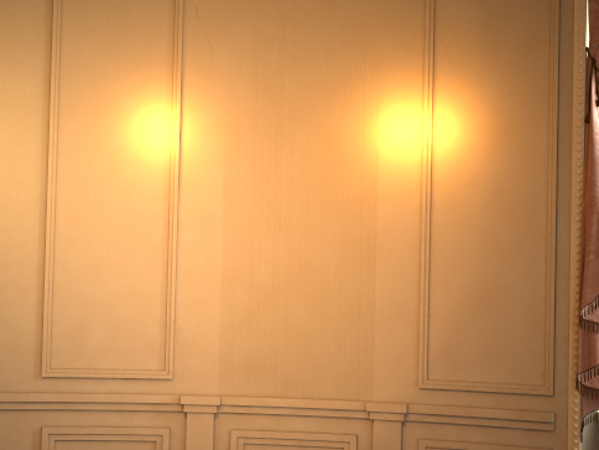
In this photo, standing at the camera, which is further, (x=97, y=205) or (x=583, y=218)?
(x=97, y=205)

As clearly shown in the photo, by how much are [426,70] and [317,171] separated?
79 centimetres

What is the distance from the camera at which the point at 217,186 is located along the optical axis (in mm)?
6018

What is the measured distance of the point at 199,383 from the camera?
234 inches

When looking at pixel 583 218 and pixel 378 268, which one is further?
pixel 378 268

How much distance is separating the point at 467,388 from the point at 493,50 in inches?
68.9

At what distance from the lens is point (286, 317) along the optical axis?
19.5 feet

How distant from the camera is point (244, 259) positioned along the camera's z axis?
599 centimetres

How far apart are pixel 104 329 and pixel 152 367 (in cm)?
34

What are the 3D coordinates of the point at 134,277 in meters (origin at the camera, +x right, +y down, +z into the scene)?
(-0.90, 0.28, 5.95)

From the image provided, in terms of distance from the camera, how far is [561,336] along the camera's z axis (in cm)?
548

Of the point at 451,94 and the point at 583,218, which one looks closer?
the point at 583,218

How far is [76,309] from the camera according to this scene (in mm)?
5876

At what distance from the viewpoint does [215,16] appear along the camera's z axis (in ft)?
20.0

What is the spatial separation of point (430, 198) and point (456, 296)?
531 millimetres

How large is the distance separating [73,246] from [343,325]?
1.52 metres

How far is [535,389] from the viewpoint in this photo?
18.1 ft

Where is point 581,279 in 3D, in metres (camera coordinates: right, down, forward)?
(1.36, 0.27, 5.37)

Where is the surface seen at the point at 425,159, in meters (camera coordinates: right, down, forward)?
(0.66, -0.34, 5.83)

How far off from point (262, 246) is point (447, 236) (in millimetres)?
995

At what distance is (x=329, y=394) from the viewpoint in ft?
19.3
